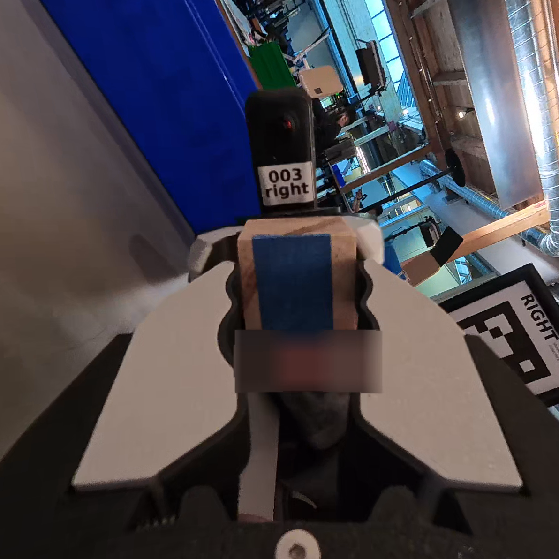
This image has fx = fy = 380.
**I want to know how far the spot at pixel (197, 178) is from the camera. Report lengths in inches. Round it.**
The spot at pixel (197, 178) sits about 14 inches away.

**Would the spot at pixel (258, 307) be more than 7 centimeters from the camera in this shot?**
Yes

